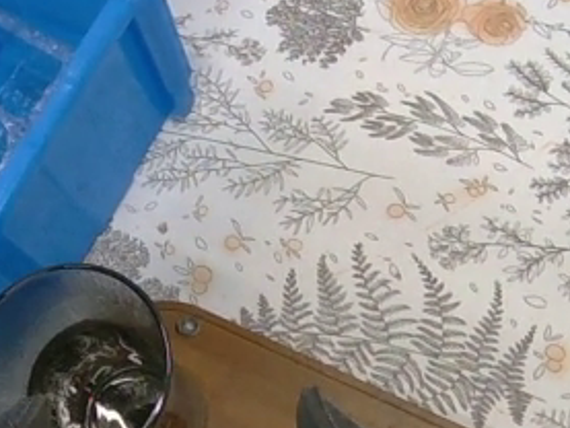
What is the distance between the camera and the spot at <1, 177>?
Its depth is about 34.7 centimetres.

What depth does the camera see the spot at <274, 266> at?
Depth: 43.7 centimetres.

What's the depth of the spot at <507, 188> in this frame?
The spot at <507, 188> sits about 43.8 centimetres away.

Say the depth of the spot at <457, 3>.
Looks like 48.6 centimetres.

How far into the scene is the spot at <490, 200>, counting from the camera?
Depth: 43.7 centimetres.

